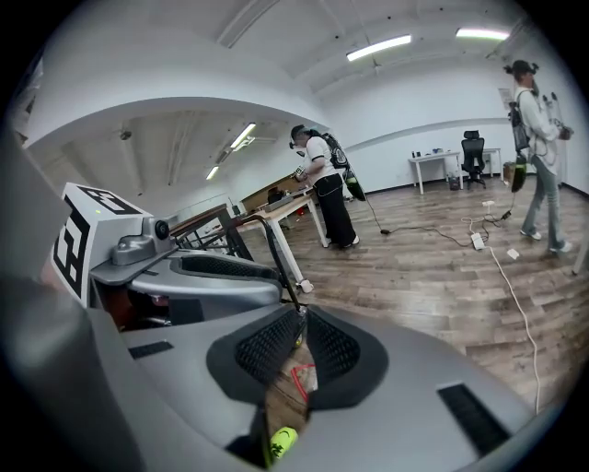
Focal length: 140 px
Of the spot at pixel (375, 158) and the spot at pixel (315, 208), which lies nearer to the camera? It looks like the spot at pixel (315, 208) is nearer.
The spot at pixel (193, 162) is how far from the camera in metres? Roughly 4.11 m.
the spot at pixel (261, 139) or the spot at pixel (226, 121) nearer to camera The spot at pixel (226, 121) is closest.
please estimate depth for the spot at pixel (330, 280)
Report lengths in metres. Estimated at 1.27 m.
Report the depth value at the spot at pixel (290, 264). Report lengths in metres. It's roughly 1.30 m from the lens.
